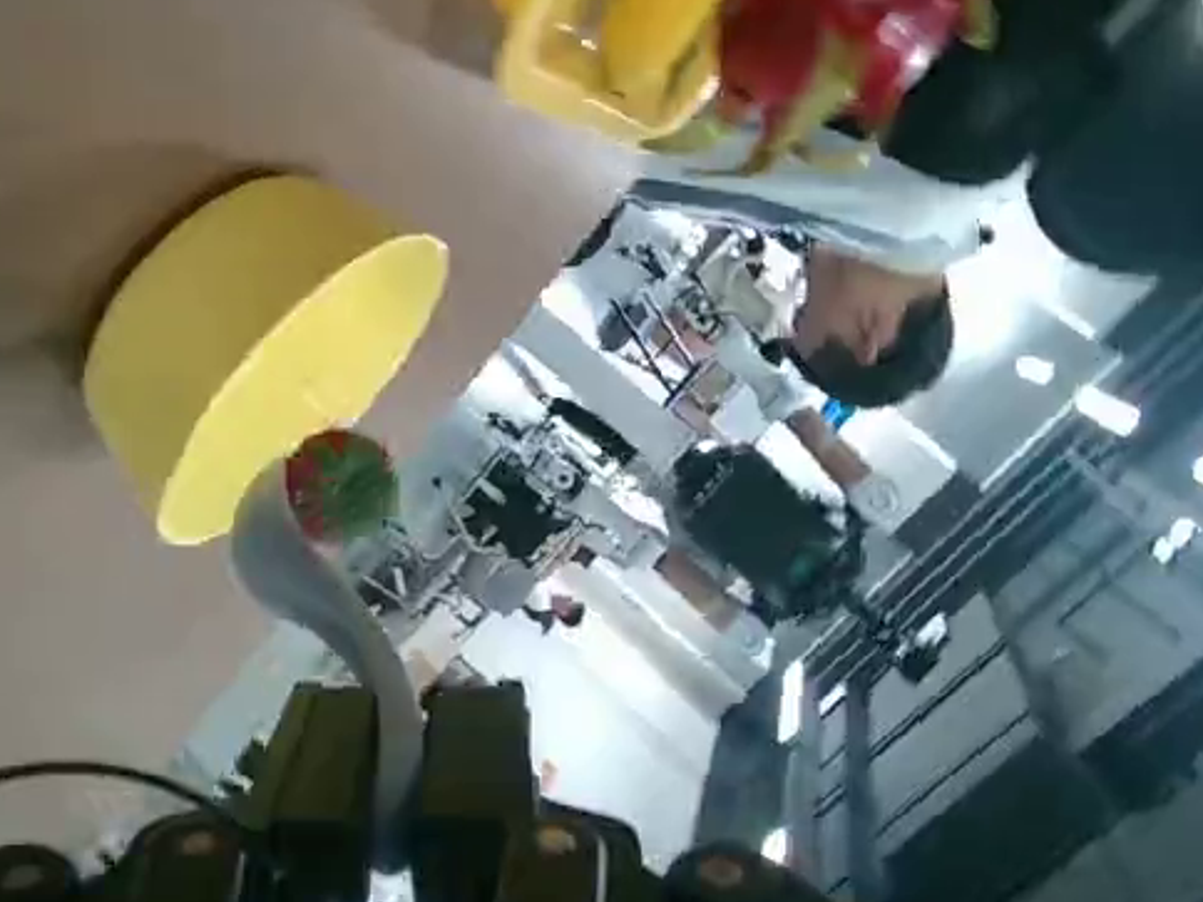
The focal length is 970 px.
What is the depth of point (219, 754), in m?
2.667
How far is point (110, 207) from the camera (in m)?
0.230
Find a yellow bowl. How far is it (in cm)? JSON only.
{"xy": [259, 329], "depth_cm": 23.1}
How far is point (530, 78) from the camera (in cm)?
29.2
